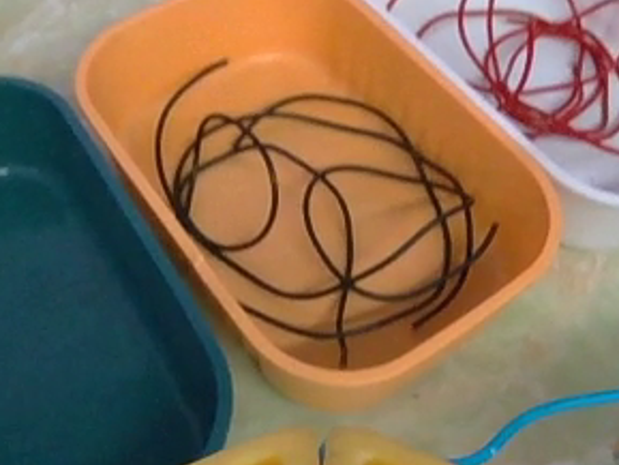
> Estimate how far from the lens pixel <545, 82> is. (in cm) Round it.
52 cm
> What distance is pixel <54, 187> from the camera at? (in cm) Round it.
46 cm
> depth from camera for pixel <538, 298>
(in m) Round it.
0.44 m
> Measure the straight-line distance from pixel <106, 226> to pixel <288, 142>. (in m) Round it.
0.12 m
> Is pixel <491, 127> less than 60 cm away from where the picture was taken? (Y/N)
Y
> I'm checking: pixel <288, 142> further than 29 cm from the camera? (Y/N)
Y
